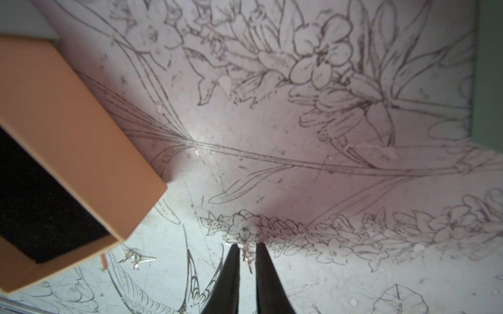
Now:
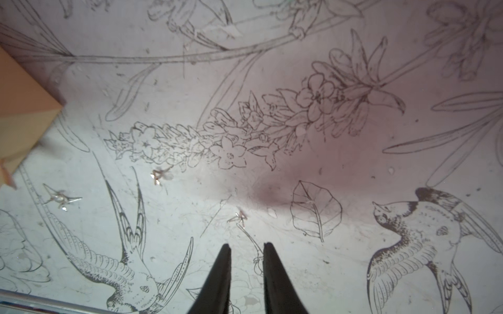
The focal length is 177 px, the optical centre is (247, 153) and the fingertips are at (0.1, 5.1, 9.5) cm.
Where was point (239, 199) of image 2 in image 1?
[324, 287]
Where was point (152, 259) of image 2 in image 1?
out of view
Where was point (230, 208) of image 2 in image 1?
[312, 292]
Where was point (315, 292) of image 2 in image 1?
out of view
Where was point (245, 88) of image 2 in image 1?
[379, 203]
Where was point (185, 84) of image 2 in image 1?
[313, 188]
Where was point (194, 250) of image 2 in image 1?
out of view
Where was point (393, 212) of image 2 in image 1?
out of view
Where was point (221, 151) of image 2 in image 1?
[325, 249]
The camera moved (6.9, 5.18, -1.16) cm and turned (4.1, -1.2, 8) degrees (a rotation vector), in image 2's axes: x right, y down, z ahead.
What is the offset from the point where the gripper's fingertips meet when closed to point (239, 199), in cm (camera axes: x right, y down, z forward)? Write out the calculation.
In image 1: (324, 287)
Lens distortion: small
Without the rotation = (324, 287) rotated by (-4.1, 1.2, -8) degrees = (353, 296)
Parallax in x = 353 - 239 = 114 px
Pixels from centre = 353 - 247 = 106 px
Depth = (focal length * move right - pixels from centre * move ahead) / parallax = (177 * 6.9 - 106 * (-1.16)) / 114 = (1221.3 - (-122.96)) / 114 = 1344.26 / 114 = 11.8 cm
Right of the camera: about -0.5 cm
Down from the camera: about 2.9 cm
Offset = (right, down, depth) - fingertips = (-0.5, 2.9, 11.8) - (0.1, 5.1, 9.5) = (-0.6, -2.2, 2.3) cm
Is that point where the fingertips would close? no
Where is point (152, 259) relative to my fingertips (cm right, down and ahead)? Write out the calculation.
In image 1: out of view, so can't triangulate
Estimated depth: about 14.3 cm
Right of the camera: about -7.7 cm
Down from the camera: about 8.0 cm
Offset = (right, down, depth) - fingertips = (-7.7, 8.0, 14.3) - (0.1, 5.1, 9.5) = (-7.8, 2.9, 4.8) cm
Is that point where the fingertips would close? no
